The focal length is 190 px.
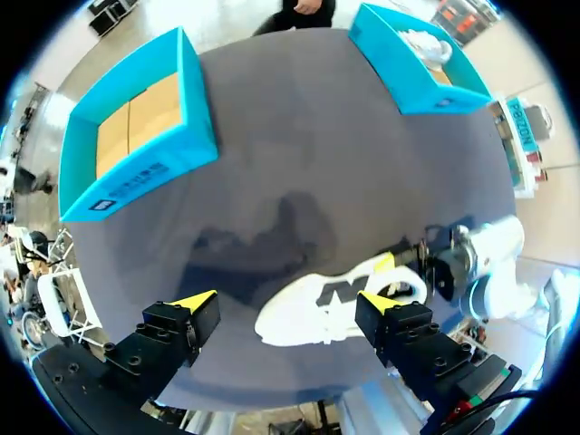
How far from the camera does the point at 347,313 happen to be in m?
0.248

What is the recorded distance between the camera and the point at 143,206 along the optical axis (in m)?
0.315

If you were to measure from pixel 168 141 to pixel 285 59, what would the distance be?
1.086ft

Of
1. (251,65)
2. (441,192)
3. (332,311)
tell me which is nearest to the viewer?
(332,311)

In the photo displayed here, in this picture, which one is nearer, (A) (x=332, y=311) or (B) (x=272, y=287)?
(A) (x=332, y=311)

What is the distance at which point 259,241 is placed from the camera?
0.329m

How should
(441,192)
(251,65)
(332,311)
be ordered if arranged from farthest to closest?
1. (441,192)
2. (251,65)
3. (332,311)

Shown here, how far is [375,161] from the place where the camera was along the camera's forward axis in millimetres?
335

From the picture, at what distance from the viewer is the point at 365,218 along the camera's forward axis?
0.337 meters

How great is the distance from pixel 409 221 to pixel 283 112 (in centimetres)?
33.3

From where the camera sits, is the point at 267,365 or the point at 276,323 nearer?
the point at 276,323

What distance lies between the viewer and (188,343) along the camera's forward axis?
64mm

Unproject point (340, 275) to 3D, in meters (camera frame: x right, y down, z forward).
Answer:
(0.096, 0.099, 0.338)

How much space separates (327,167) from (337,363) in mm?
429

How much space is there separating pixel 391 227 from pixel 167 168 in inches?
16.58

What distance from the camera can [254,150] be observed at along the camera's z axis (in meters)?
0.323

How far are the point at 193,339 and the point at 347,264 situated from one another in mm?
310

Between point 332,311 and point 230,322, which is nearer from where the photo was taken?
point 332,311

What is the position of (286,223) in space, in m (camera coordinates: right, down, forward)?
(-0.003, 0.002, 0.330)

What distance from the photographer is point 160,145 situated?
0.626 ft

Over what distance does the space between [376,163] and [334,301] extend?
0.264 metres

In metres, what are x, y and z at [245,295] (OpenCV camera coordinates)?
(-0.081, 0.137, 0.331)

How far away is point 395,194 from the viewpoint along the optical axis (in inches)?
13.33
